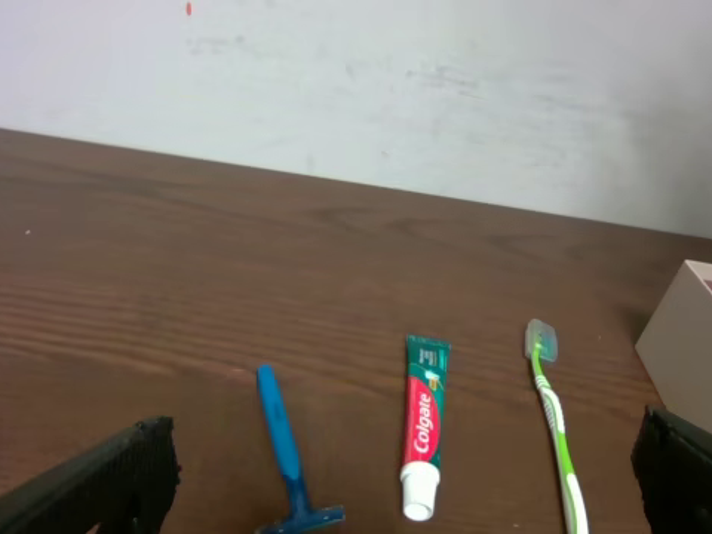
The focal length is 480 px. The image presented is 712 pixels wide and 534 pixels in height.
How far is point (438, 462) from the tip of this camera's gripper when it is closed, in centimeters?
19.0

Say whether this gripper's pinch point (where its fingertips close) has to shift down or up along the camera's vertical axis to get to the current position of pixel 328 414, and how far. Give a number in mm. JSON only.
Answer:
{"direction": "down", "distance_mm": 59}

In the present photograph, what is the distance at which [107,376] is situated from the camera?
311mm

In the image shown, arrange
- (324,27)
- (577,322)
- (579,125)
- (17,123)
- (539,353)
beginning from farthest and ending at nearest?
1. (17,123)
2. (579,125)
3. (324,27)
4. (577,322)
5. (539,353)

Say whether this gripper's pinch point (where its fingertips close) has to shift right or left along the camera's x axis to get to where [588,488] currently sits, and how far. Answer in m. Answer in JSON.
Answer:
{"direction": "right", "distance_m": 0.133}

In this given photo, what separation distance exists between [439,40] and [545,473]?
439 millimetres

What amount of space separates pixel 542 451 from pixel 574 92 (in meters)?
0.419

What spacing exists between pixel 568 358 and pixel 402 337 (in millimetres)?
138

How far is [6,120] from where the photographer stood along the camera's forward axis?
0.599 m

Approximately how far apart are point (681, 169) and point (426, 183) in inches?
12.82

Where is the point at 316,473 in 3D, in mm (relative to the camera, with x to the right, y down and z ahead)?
(-21, 116, 271)

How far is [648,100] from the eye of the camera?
533 mm

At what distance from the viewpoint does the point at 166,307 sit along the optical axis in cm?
37.3

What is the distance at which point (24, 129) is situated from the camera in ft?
1.979

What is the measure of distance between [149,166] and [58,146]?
0.110 metres

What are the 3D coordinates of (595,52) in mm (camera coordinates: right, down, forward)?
(265, -237, 510)

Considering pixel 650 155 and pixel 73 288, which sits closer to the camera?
pixel 73 288

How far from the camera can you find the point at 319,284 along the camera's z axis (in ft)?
1.383

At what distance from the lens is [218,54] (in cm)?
54.0

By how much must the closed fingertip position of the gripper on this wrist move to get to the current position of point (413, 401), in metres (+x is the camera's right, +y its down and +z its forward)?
(0.029, 0.050, 0.203)

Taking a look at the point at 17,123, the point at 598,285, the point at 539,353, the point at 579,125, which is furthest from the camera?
the point at 17,123

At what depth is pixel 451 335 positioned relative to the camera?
38.5 centimetres

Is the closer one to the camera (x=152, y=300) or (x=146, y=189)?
(x=152, y=300)

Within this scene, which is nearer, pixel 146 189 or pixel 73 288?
pixel 73 288

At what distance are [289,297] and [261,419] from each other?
12.4 centimetres

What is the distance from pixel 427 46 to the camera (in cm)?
52.0

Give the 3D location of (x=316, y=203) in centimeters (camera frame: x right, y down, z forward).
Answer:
(-4.3, -7.1, 55.0)
